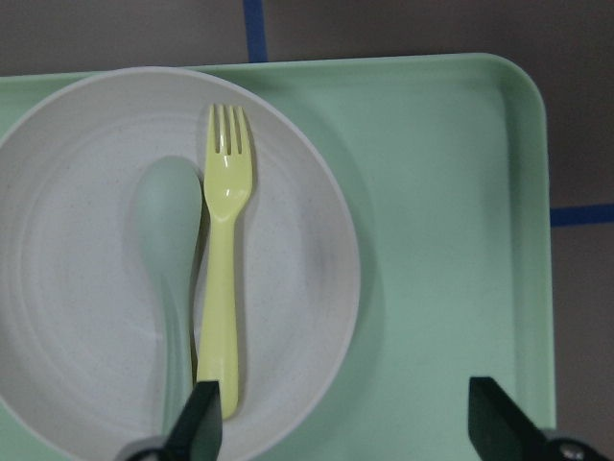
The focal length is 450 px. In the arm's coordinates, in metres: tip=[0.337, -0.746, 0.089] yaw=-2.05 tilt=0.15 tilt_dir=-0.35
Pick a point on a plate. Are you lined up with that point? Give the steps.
Plate: at (82, 345)
Going straight down, the gripper lands at: (337, 355)
Error right in the image ≈ -0.139 m
Error up in the image ≈ 0.003 m
Image right, in the arm's axes = (cos(yaw), sin(yaw)) = (cos(-2.05), sin(-2.05)) = (-0.461, -0.887)
Image up, in the arm's axes = (-sin(yaw), cos(yaw)) = (0.887, -0.461)
Move = error right × image right + error up × image up = -0.139 × (-0.461, -0.887) + 0.003 × (0.887, -0.461) = (0.067, 0.122) m
Target = tip + move = (0.337, -0.746) + (0.067, 0.122) = (0.404, -0.624) m
Length of the move = √(0.067² + 0.122²) = 0.139 m
Lined up (within 0.02 m)? 0.139 ≥ 0.02, so no
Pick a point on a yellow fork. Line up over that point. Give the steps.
Yellow fork: at (228, 173)
Going straight down, the gripper lands at: (337, 355)
Error right in the image ≈ -0.054 m
Error up in the image ≈ 0.093 m
Image right, in the arm's axes = (cos(yaw), sin(yaw)) = (cos(-2.05), sin(-2.05)) = (-0.461, -0.887)
Image up, in the arm's axes = (-sin(yaw), cos(yaw)) = (0.887, -0.461)
Move = error right × image right + error up × image up = -0.054 × (-0.461, -0.887) + 0.093 × (0.887, -0.461) = (0.107, 0.005) m
Target = tip + move = (0.337, -0.746) + (0.107, 0.005) = (0.444, -0.741) m
Length of the move = √(0.107² + 0.005²) = 0.107 m
Lined up to begin with (within 0.02 m)? 0.107 ≥ 0.02, so no
